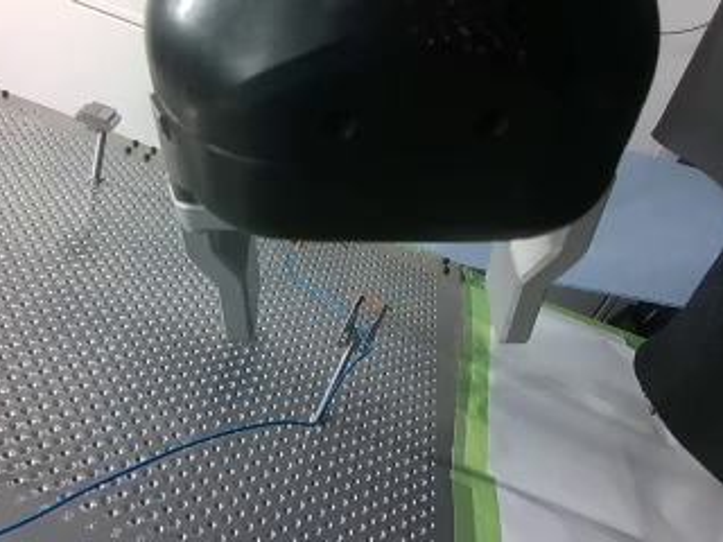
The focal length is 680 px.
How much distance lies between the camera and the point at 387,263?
105.3cm

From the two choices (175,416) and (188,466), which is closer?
(188,466)

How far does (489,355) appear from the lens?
3.098ft

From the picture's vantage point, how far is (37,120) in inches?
40.28

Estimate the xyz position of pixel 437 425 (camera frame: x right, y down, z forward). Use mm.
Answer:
(86, 177, 784)

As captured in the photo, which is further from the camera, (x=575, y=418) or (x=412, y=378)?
(x=575, y=418)

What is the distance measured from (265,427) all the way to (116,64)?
1.10 m

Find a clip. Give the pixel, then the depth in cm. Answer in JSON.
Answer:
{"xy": [351, 326], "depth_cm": 86.3}

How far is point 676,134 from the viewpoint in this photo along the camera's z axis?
1553mm

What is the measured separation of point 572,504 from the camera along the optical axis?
766 millimetres

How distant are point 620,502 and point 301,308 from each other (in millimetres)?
441

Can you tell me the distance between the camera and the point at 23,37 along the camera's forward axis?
1487 mm

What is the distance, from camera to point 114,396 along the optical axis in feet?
2.12

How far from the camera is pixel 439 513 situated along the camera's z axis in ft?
2.23

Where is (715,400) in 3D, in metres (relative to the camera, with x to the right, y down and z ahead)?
(0.475, 0.175, 0.948)

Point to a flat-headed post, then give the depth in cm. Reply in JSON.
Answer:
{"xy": [100, 127], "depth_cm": 86.7}

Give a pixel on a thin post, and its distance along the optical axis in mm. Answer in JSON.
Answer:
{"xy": [333, 385], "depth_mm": 751}

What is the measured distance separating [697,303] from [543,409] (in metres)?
0.32

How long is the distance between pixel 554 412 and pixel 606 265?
14.88 inches

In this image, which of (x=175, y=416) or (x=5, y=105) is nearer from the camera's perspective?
(x=175, y=416)
